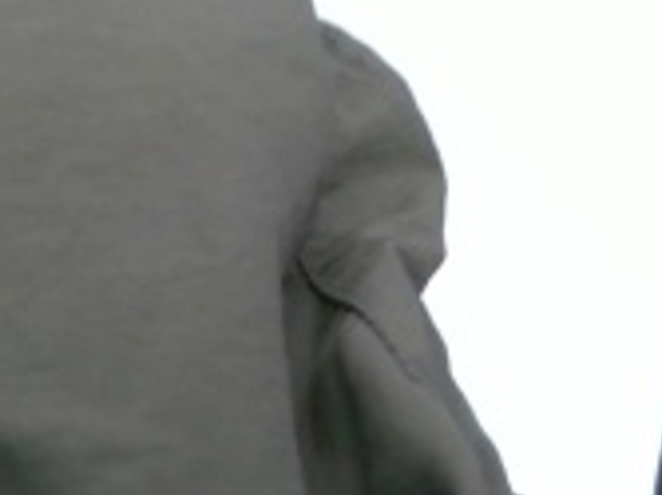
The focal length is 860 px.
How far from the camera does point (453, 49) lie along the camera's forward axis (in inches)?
13.69

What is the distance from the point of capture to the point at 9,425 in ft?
0.20

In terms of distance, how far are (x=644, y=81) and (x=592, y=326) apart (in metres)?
0.15

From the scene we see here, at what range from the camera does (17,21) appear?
3.26 inches

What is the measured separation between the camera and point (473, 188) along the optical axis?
0.29 m

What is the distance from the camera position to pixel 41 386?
6.5 cm

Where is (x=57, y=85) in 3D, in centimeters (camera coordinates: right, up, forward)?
(-2.6, 1.5, 7.9)

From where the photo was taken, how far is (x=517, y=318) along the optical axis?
25.1 centimetres

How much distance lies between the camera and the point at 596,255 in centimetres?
28.2

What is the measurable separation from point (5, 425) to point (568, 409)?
0.630 ft

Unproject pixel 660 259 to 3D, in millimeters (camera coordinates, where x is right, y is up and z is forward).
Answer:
(102, -5, 290)

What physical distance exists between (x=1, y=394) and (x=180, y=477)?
0.051 feet

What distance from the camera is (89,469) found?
0.203 feet

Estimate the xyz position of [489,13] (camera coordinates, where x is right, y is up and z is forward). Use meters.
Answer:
(0.062, 0.094, 0.377)

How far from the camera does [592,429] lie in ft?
0.75
